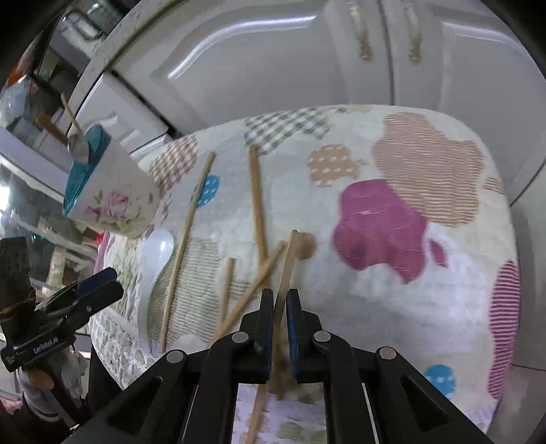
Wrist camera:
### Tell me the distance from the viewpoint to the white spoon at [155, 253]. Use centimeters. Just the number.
22

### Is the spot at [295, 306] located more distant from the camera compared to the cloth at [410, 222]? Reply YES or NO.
NO

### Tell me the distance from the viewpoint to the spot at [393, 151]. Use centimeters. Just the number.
15

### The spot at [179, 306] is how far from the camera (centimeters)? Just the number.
18

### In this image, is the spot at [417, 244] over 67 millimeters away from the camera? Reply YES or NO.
YES

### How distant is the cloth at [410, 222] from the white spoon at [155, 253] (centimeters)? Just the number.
25

